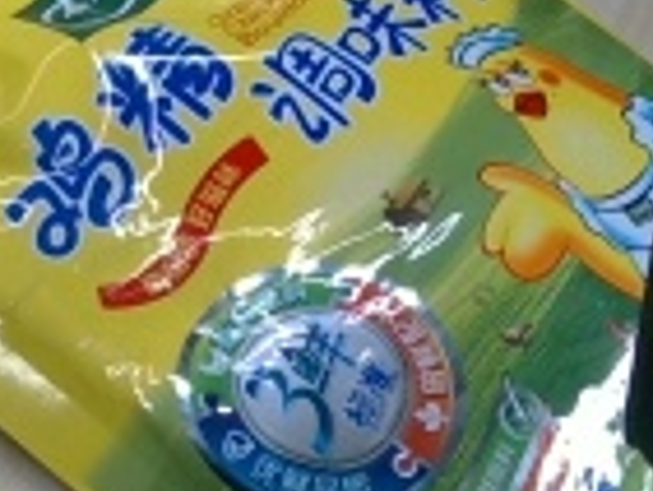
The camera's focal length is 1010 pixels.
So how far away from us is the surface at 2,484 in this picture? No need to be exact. Roughly 15 centimeters.
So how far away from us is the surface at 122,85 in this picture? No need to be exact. Roughly 18 centimeters.
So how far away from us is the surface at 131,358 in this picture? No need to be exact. Roughly 15 centimeters.
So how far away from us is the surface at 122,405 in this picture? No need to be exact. Roughly 15 centimeters.
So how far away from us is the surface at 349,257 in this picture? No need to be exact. Roughly 17 centimeters.
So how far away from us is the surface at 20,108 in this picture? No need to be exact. Roughly 17 centimeters.
